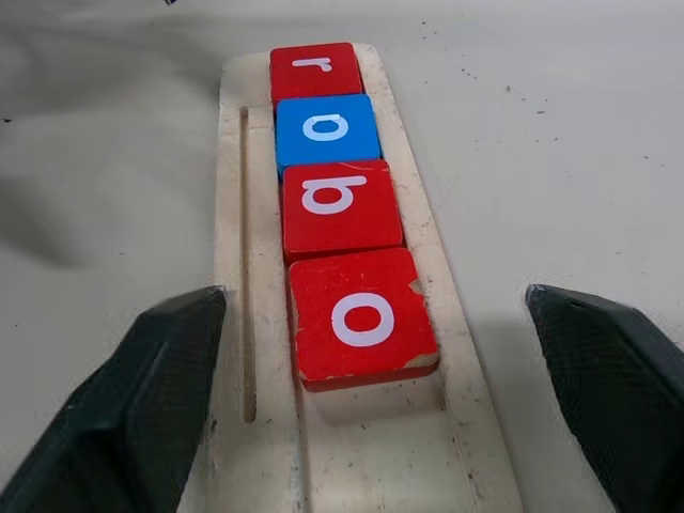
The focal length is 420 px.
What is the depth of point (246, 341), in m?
0.096
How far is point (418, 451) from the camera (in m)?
0.085
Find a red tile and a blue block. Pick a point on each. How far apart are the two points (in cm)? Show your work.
Red tile: at (361, 321), depth ≈ 9.1 cm
Blue block: at (326, 128), depth ≈ 12.9 cm
Offset in the image plane ≈ 5.4 cm
Depth offset = 12.9 - 9.1 = 3.8 cm
Distance = sqrt(offset in the image plane^2 + depth offset^2) = sqrt(5.4^2 + 3.8^2) = 6.6 cm
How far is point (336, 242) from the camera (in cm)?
10.4
